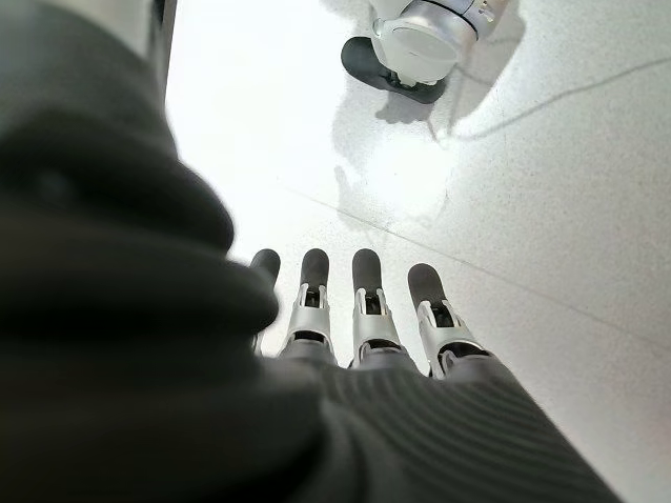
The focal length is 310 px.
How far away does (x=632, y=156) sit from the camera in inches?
20.82

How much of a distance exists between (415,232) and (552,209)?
0.732ft

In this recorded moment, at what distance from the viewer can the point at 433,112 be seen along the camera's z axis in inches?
21.48

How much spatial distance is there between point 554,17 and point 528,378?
633 mm

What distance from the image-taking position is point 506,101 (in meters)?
0.524

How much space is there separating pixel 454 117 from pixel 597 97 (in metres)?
0.206

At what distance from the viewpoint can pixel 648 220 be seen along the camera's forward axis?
552 mm

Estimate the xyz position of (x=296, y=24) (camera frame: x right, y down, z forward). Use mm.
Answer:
(-71, -407, 560)

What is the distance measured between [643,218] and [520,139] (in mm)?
246

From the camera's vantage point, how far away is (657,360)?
623 mm

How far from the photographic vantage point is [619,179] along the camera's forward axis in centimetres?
54.1

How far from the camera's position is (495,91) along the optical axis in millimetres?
522

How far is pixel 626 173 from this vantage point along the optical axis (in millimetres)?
537

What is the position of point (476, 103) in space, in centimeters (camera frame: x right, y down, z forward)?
(22.9, -24.1, 53.2)

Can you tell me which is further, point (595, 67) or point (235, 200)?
point (235, 200)

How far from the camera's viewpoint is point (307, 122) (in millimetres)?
608

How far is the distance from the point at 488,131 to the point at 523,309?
1.108ft

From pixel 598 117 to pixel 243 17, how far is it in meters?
0.624

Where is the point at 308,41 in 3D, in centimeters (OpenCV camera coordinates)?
(-4.9, -37.9, 56.5)
